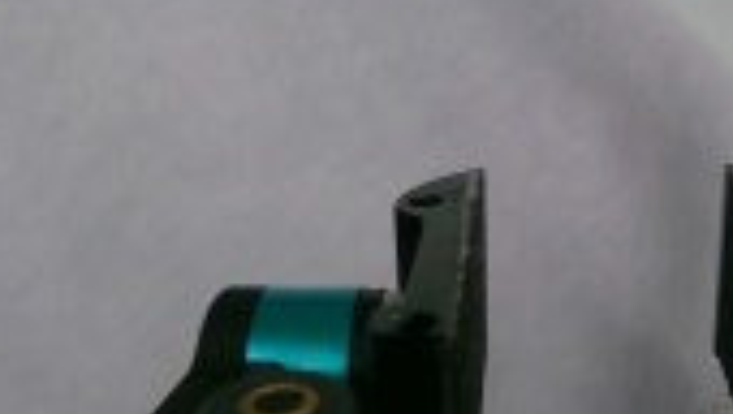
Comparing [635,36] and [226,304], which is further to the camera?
[635,36]

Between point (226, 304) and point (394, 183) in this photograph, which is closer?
point (226, 304)

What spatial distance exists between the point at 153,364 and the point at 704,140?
106mm

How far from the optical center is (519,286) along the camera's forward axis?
0.526 ft

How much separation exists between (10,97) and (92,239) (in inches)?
1.70

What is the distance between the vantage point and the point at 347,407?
70 mm

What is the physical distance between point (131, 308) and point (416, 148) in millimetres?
59

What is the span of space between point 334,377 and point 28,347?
114 millimetres

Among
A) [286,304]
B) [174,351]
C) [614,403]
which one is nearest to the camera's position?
[286,304]

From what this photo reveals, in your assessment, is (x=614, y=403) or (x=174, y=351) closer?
(x=614, y=403)

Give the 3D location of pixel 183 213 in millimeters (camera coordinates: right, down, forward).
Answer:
(-34, 1, 184)

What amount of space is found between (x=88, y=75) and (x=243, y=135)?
0.040 meters

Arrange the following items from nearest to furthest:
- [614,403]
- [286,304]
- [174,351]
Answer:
1. [286,304]
2. [614,403]
3. [174,351]

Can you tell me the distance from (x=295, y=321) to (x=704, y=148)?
107 mm

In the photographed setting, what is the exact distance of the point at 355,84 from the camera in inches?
7.48

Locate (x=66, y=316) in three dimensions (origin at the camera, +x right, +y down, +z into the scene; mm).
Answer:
(-53, 20, 178)

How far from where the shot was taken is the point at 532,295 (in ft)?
0.522

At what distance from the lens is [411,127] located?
7.16 inches

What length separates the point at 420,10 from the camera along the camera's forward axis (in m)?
0.195

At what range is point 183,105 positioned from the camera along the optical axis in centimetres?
19.7

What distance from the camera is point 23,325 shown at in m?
0.179

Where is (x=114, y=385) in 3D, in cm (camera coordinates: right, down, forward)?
(-4.3, 3.1, 17.0)

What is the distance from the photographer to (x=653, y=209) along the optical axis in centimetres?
16.1
